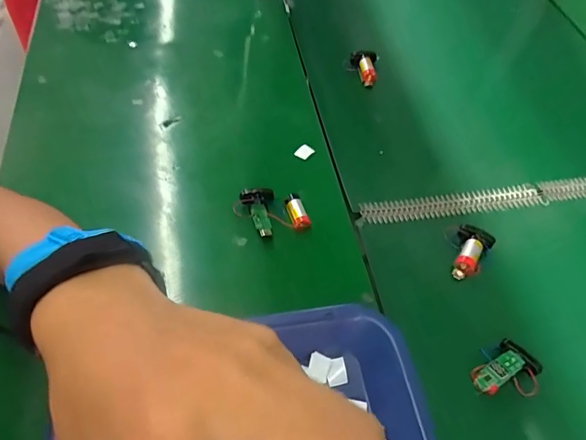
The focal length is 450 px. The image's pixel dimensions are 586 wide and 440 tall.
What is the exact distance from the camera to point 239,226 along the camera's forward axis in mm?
424

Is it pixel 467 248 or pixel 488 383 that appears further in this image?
pixel 467 248

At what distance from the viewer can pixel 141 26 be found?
0.59 m

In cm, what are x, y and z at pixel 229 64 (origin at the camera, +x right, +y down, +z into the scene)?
(-8.3, -20.2, 57.5)

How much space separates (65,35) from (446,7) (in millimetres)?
648

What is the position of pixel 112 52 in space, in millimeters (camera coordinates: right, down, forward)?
(-233, -215, 564)

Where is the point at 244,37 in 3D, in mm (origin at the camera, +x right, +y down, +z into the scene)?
(-67, -247, 604)

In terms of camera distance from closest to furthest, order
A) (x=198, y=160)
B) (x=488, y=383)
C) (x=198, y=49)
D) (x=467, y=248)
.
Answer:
(x=488, y=383) → (x=467, y=248) → (x=198, y=160) → (x=198, y=49)

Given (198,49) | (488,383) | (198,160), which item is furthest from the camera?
(198,49)

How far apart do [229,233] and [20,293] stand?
0.24 m

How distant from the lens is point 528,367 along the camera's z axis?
36.0cm

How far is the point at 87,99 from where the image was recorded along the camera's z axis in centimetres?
50.6

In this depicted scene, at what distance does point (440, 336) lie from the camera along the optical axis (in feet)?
1.42

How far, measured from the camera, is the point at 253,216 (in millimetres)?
426

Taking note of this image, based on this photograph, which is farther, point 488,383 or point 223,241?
point 223,241

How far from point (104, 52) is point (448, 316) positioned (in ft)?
1.67

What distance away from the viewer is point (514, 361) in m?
0.36

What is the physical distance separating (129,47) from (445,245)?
0.45 meters

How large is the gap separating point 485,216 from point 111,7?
1.807 feet

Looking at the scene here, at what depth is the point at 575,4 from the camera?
2.243 ft

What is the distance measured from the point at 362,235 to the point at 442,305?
0.321 feet

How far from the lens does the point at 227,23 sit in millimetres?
632

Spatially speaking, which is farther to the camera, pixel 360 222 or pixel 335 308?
pixel 360 222
